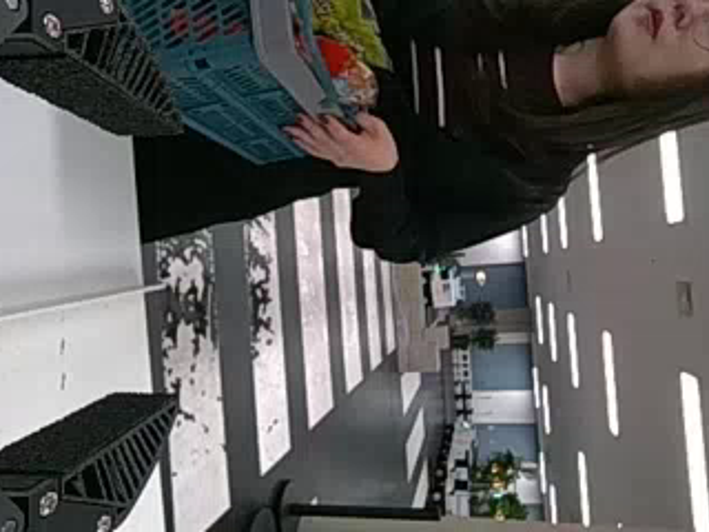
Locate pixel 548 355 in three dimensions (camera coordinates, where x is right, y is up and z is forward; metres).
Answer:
(4.373, -2.030, 10.790)

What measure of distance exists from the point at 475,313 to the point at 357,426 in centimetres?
984.9

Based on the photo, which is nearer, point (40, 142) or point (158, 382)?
point (40, 142)

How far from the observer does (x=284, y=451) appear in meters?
2.826

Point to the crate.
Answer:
(220,67)

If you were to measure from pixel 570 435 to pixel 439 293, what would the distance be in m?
3.423

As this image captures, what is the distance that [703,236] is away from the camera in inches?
126.97

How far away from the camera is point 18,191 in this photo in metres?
0.483

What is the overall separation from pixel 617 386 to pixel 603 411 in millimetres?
882

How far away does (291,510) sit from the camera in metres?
2.728

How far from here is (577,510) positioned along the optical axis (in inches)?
326.13

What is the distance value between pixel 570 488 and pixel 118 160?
33.274 feet

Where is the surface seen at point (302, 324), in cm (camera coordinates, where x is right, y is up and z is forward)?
(-34.8, -39.6, 323.6)

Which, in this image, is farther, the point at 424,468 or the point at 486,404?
the point at 486,404

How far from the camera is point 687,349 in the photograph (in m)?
3.603

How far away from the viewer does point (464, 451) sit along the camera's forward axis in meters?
10.434

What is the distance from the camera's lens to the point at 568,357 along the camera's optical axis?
8435mm

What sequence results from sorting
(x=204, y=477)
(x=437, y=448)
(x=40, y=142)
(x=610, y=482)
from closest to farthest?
(x=40, y=142) → (x=204, y=477) → (x=610, y=482) → (x=437, y=448)
